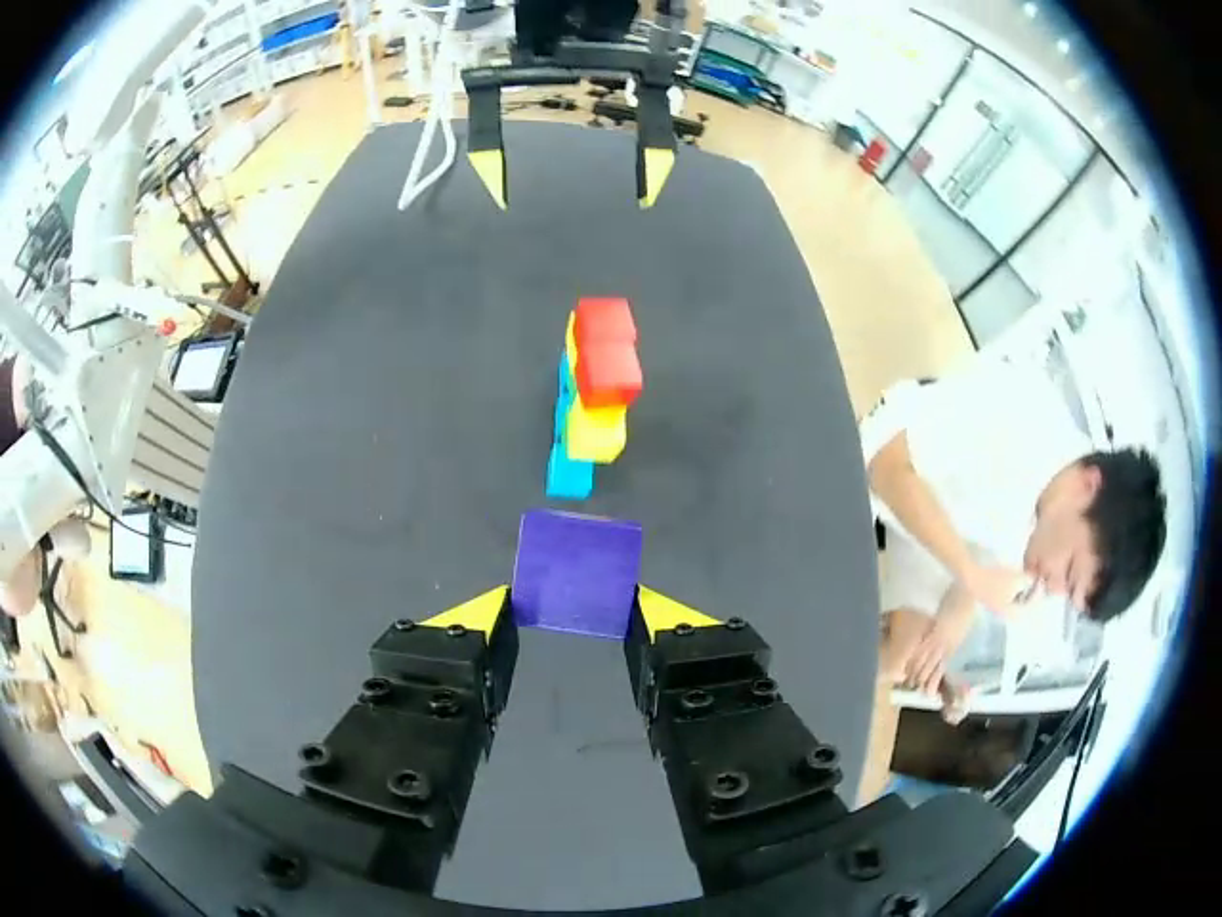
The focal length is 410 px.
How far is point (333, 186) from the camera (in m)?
0.39
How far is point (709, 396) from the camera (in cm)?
36.5
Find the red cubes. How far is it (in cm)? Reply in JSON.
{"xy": [608, 348], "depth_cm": 22.2}
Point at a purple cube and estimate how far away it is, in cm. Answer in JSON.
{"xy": [577, 570], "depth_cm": 8.8}
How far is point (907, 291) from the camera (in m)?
1.88
